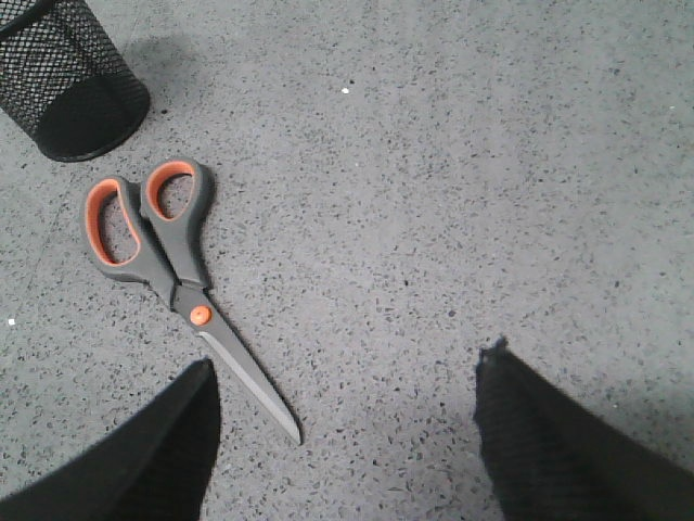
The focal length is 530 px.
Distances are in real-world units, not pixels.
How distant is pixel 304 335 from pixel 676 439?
0.527ft

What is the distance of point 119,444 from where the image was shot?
0.264ft

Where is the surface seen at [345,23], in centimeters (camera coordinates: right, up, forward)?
(-0.4, 16.3, 38.5)

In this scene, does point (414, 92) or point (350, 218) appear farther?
point (414, 92)

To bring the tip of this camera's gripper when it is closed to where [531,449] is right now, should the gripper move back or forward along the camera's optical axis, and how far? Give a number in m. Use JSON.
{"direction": "back", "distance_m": 0.030}

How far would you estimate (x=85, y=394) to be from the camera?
0.266 meters

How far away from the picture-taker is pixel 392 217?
28.7 cm

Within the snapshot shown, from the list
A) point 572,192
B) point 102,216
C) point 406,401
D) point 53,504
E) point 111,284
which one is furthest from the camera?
point 102,216

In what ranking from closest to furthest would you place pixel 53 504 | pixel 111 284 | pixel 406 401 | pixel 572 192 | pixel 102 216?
1. pixel 53 504
2. pixel 406 401
3. pixel 572 192
4. pixel 111 284
5. pixel 102 216

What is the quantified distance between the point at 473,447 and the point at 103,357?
0.187m

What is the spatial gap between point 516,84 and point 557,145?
0.178ft

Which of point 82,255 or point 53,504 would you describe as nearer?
point 53,504

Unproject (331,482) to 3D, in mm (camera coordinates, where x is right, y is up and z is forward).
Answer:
(-8, -97, 222)

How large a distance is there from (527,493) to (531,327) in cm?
15.9

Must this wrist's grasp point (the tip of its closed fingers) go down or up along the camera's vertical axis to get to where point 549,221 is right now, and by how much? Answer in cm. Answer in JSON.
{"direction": "up", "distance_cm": 4.5}

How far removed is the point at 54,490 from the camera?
6.9 cm

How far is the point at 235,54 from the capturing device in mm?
390

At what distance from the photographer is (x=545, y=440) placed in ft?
0.268

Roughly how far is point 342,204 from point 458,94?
10.2cm

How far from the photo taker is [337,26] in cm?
38.5

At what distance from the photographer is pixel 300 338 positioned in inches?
10.21

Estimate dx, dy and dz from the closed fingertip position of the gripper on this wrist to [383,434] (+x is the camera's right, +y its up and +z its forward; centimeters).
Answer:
(1.3, -4.8, 11.1)

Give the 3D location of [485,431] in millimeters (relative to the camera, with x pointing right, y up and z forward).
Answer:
(28, -38, 111)

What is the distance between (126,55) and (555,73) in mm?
314

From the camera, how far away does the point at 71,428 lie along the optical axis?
0.845 feet

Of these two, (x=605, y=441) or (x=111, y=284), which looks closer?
(x=605, y=441)

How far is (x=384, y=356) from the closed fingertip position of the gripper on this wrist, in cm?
13.1
